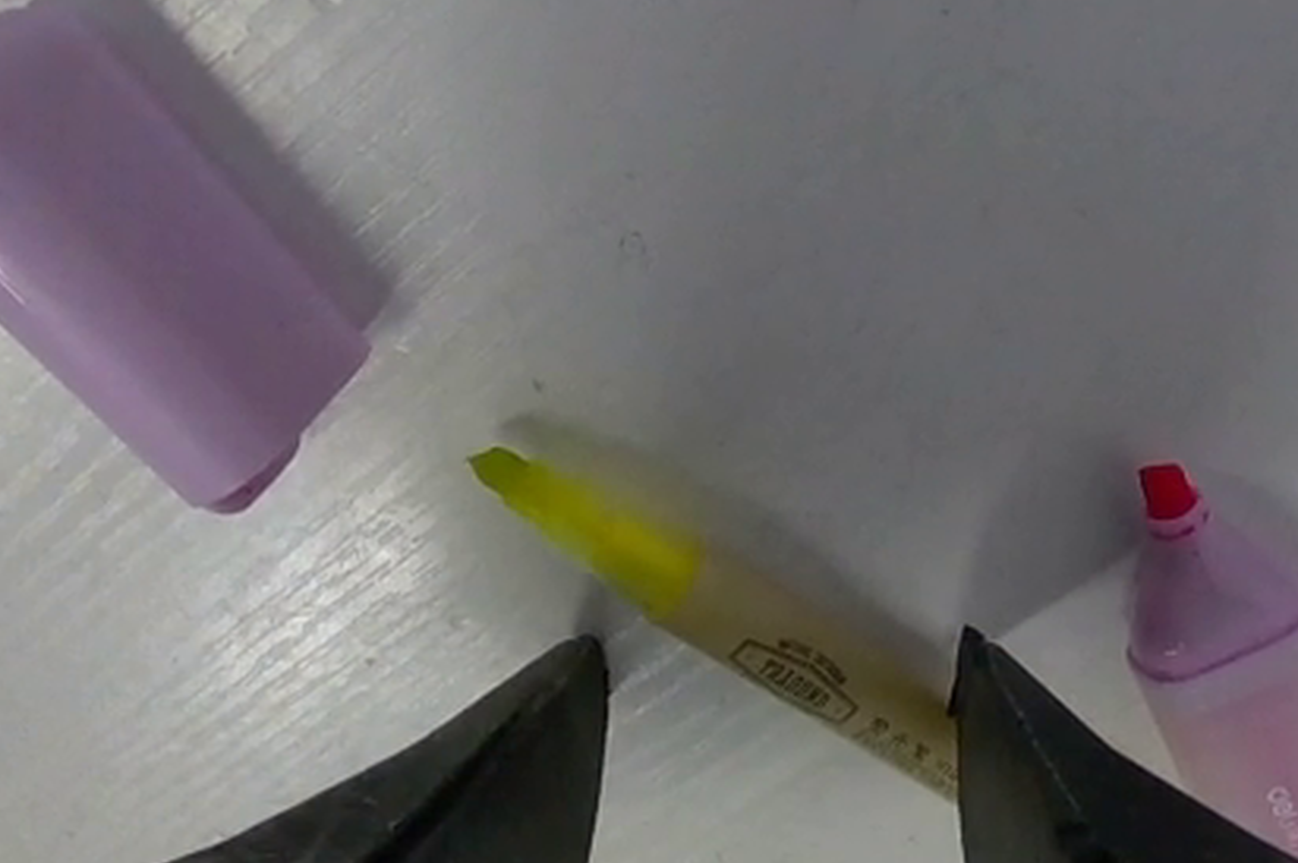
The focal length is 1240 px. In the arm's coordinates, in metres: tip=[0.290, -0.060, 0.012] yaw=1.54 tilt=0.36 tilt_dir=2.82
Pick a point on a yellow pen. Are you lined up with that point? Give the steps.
Yellow pen: at (732, 603)
Spot straight below the gripper: (775, 669)
Gap right in the picture ≈ -0.005 m
Gap up in the picture ≈ 0.011 m
Picture right, in the arm's axes = (cos(yaw), sin(yaw)) = (cos(1.54), sin(1.54)) = (0.031, 1.000)
Picture up, in the arm's axes = (-sin(yaw), cos(yaw)) = (-1.000, 0.031)
Move = gap right × picture right + gap up × picture up = -0.005 × (0.031, 1.000) + 0.011 × (-1.000, 0.031) = (-0.011, -0.005) m
Target = tip + move = (0.290, -0.060) + (-0.011, -0.005) = (0.279, -0.065) m
Length of the move = √((-0.011)² + (-0.005)²) = 0.012 m
Lined up (within 0.02 m)? 0.012 < 0.02, so yes
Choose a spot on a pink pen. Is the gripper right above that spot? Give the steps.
Pink pen: at (1252, 681)
Spot straight below the gripper: (775, 669)
Gap right in the picture ≈ 0.056 m
Gap up in the picture ≈ -0.001 m
Picture right, in the arm's axes = (cos(yaw), sin(yaw)) = (cos(1.54), sin(1.54)) = (0.031, 1.000)
Picture up, in the arm's axes = (-sin(yaw), cos(yaw)) = (-1.000, 0.031)
Move = gap right × picture right + gap up × picture up = 0.056 × (0.031, 1.000) + (-0.001) × (-1.000, 0.031) = (0.003, 0.056) m
Target = tip + move = (0.290, -0.060) + (0.003, 0.056) = (0.293, -0.004) m
Length of the move = √(0.003² + 0.056²) = 0.056 m
Lined up (within 0.02 m)? 0.056 ≥ 0.02, so no
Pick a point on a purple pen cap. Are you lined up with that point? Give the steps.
Purple pen cap: at (102, 240)
Spot straight below the gripper: (775, 669)
Gap right in the picture ≈ -0.056 m
Gap up in the picture ≈ 0.060 m
Picture right, in the arm's axes = (cos(yaw), sin(yaw)) = (cos(1.54), sin(1.54)) = (0.031, 1.000)
Picture up, in the arm's axes = (-sin(yaw), cos(yaw)) = (-1.000, 0.031)
Move = gap right × picture right + gap up × picture up = -0.056 × (0.031, 1.000) + 0.060 × (-1.000, 0.031) = (-0.062, -0.054) m
Target = tip + move = (0.290, -0.060) + (-0.062, -0.054) = (0.228, -0.114) m
Length of the move = √((-0.062)² + (-0.054)²) = 0.082 m
Lined up (within 0.02 m)? 0.082 ≥ 0.02, so no
